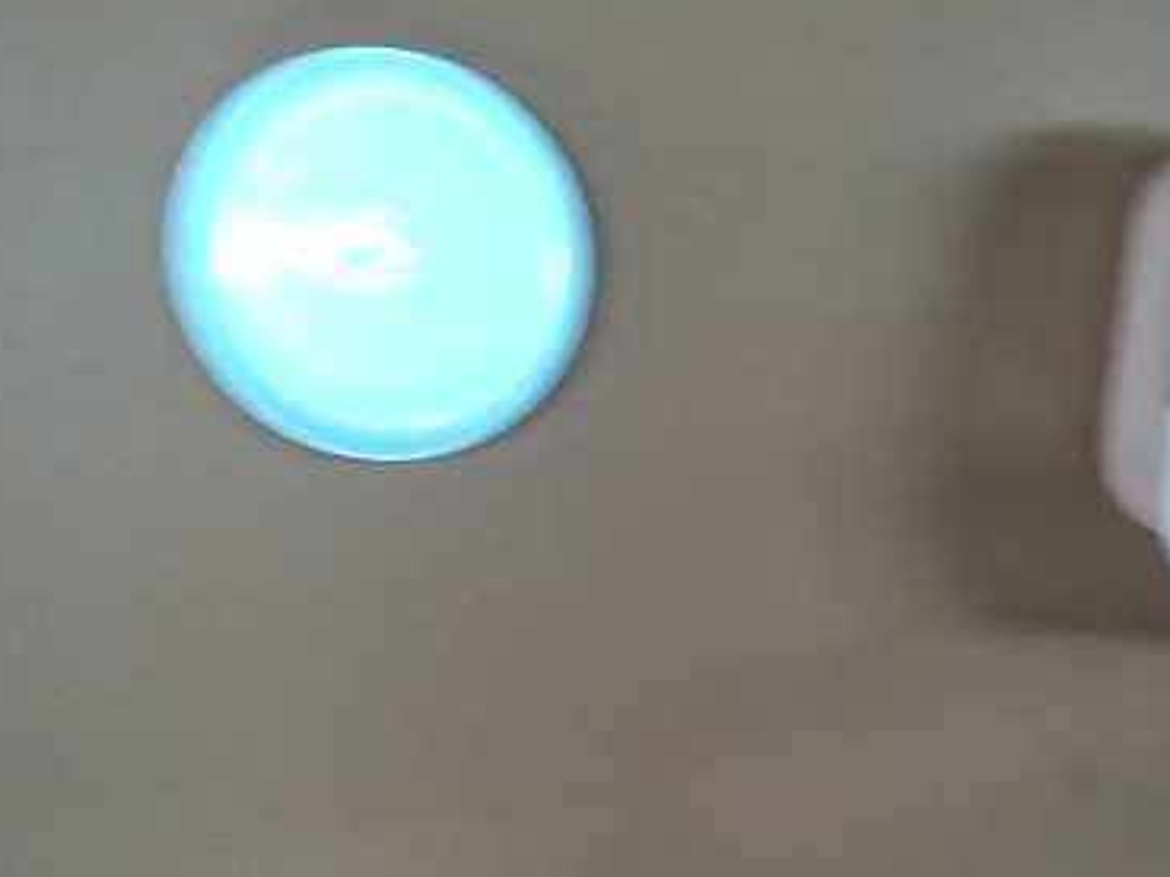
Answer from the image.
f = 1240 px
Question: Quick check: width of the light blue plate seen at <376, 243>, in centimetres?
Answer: Something like 19.1 centimetres.

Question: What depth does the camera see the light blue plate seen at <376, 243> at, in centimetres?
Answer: The depth is 56.8 centimetres.

